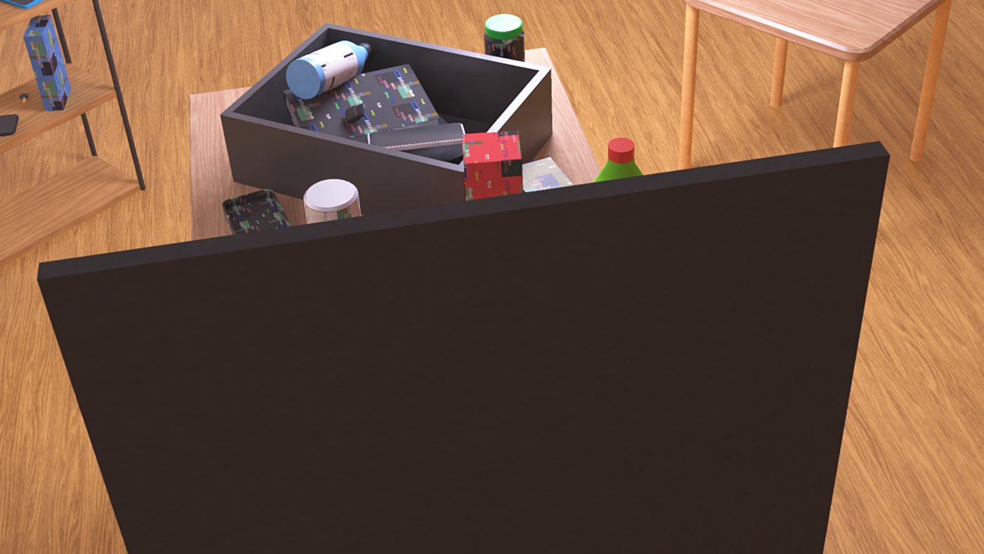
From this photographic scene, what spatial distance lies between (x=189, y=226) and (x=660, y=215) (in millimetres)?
2160

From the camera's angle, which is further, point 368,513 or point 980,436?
point 980,436

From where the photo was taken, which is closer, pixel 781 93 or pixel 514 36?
pixel 514 36

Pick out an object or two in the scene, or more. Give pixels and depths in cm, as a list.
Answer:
- tray (254, 212): 197.4 cm
- plug (354, 113): 199.2 cm

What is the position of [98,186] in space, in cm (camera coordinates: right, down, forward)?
(-91.7, -21.1, 312.7)

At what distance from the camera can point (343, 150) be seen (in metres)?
1.902

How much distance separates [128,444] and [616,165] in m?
0.678

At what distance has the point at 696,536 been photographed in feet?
4.127

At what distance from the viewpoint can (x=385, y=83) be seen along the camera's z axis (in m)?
2.071

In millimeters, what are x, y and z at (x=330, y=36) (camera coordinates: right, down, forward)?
(-261, -389, 2172)

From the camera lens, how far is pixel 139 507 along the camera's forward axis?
1101mm

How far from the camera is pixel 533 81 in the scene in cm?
200.4

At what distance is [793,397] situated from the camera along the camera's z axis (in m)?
1.165

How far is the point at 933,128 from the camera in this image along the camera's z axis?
10.462 feet

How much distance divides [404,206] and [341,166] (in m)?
0.108

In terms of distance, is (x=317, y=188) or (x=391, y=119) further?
(x=391, y=119)

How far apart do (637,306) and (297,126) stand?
1.072 meters

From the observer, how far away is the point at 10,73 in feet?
11.802
